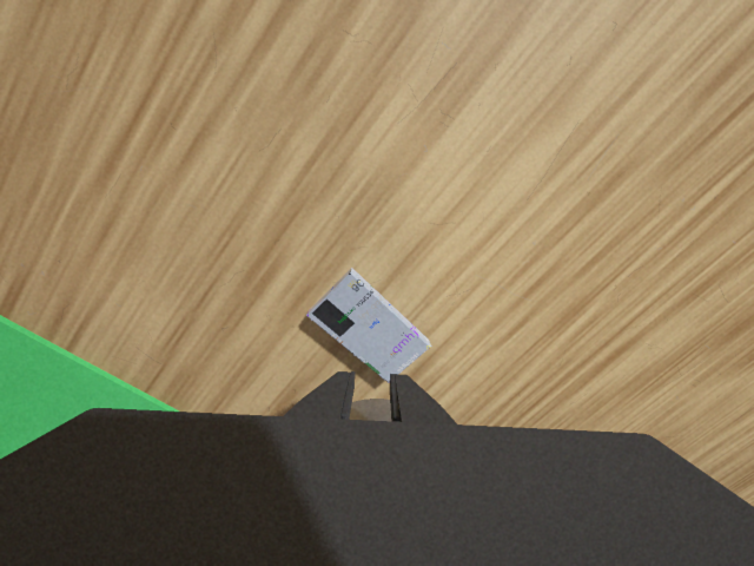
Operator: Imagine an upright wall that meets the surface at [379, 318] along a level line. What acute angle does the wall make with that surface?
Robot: 90 deg.
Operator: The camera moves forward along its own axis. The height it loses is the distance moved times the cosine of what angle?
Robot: 19 deg.
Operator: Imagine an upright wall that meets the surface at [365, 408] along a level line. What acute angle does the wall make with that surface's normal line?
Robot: 70 deg.
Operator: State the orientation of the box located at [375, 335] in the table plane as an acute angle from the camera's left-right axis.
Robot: 45 deg.
